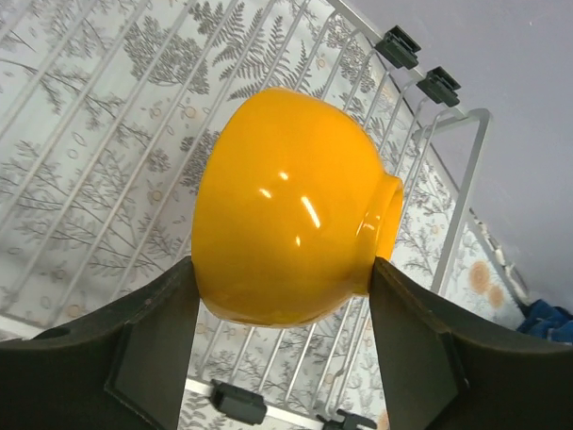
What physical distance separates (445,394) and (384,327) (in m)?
0.046

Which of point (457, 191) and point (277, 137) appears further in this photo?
point (457, 191)

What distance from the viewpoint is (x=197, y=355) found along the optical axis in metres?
0.284

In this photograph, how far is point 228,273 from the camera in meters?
0.133

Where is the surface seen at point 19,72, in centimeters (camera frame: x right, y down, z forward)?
(-17.6, -9.4, 24.3)

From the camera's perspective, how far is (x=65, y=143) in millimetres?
253

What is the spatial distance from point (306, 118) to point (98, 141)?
0.187m

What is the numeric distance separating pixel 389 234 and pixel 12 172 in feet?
0.777

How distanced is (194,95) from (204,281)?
0.676ft

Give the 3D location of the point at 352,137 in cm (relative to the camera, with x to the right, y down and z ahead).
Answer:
(2.6, -3.1, 14.6)

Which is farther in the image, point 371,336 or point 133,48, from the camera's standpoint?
point 371,336

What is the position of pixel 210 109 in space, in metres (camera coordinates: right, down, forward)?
(-0.061, -0.085, 0.300)

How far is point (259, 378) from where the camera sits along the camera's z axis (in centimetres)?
30.7

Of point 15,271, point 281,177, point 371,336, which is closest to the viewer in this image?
point 281,177

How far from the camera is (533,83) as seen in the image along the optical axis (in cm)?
33.1

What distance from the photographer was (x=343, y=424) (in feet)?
0.820

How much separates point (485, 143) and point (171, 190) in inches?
10.43

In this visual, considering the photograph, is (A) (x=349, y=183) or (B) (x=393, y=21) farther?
(B) (x=393, y=21)

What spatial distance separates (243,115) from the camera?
13.9cm

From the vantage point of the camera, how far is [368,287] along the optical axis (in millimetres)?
140

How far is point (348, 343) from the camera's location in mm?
351

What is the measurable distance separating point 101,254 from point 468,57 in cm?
36.7

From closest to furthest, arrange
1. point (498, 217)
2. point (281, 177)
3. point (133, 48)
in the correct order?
1. point (281, 177)
2. point (133, 48)
3. point (498, 217)
